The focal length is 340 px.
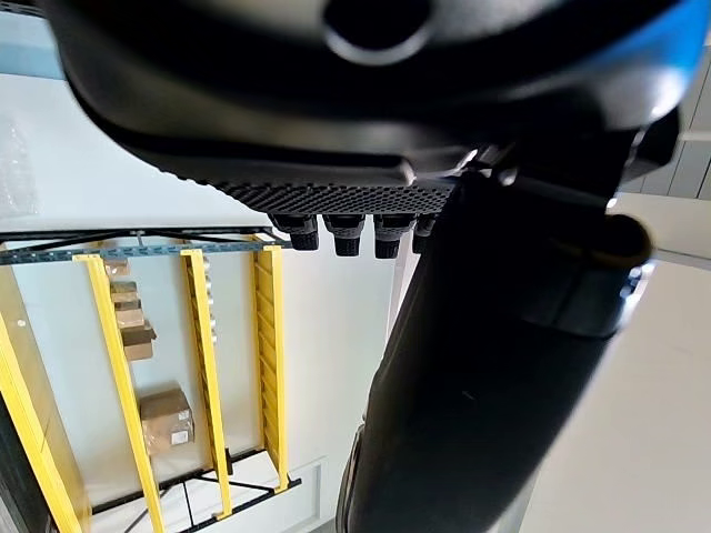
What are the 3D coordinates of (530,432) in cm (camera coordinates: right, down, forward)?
(3.4, 3.2, 7.1)

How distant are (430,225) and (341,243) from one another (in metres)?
0.05

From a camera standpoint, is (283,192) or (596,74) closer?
(596,74)

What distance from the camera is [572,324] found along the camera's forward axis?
6.1 centimetres

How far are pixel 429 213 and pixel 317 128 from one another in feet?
0.22

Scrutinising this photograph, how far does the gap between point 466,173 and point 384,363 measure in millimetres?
47

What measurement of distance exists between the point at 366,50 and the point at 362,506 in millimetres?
102

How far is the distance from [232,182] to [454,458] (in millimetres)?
79

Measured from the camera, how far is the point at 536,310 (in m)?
0.06

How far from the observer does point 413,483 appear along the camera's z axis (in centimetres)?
8.0

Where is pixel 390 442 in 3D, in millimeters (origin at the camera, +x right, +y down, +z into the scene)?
(5, 38, 78)

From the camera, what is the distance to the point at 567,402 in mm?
68

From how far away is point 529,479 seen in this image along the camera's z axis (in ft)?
0.25

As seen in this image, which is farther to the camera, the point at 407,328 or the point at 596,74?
the point at 407,328

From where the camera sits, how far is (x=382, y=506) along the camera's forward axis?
0.281ft

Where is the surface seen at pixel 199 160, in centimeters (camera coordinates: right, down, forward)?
(-3.4, -2.4, 6.8)

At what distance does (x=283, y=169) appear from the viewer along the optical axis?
6.8 cm

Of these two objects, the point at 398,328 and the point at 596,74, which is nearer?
the point at 596,74

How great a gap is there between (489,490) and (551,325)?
43mm

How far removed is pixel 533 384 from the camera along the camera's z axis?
0.218 ft

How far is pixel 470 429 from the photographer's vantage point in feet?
0.23
